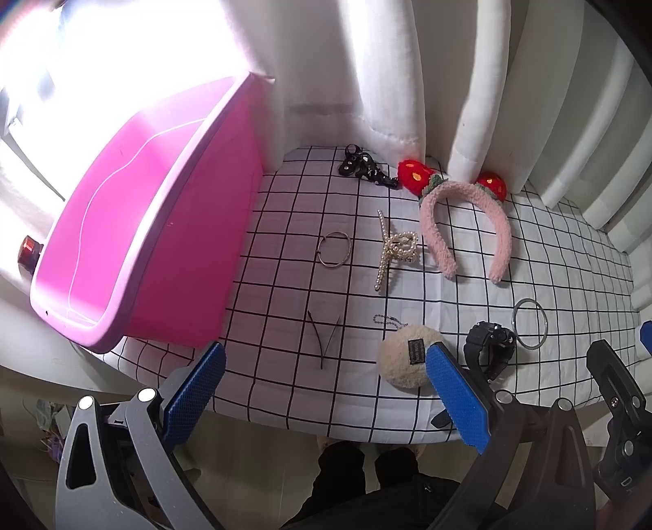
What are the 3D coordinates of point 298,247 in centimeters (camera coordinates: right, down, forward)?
(-3.7, -3.4, 33.1)

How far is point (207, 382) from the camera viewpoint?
0.088 metres

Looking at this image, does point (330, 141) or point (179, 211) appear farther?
point (330, 141)

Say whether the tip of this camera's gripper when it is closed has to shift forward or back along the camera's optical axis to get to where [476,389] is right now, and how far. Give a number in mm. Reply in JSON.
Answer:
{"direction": "back", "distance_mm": 61}

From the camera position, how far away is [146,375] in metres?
0.263

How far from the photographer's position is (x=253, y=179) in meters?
0.350

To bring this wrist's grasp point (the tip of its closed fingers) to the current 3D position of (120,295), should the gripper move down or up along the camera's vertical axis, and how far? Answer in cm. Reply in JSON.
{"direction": "up", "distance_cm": 2.1}

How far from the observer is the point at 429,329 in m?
0.239

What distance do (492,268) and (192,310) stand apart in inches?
14.25

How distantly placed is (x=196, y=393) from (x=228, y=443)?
3.394 feet

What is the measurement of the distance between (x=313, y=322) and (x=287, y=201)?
7.45 inches

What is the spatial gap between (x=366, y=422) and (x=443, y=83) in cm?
43.4

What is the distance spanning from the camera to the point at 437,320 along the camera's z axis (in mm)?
273

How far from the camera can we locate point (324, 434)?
0.762 ft

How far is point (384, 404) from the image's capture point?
0.791 ft

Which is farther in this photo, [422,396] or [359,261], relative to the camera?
[359,261]

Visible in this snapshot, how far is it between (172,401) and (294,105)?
42.6cm

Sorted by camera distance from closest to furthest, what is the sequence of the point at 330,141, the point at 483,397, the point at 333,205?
the point at 483,397 < the point at 333,205 < the point at 330,141

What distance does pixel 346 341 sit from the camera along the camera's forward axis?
0.275 metres

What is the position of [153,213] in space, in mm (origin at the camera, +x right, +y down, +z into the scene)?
(-117, -41, 136)

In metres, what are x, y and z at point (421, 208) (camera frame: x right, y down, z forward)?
(0.127, -0.086, 0.310)

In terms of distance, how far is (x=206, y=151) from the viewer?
195mm

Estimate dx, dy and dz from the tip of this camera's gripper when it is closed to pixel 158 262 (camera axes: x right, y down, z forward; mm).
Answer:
(-124, -43, 25)

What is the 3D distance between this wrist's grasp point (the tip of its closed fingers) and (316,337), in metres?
0.155

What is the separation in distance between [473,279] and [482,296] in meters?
0.026

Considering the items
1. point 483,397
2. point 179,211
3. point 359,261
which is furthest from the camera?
point 359,261
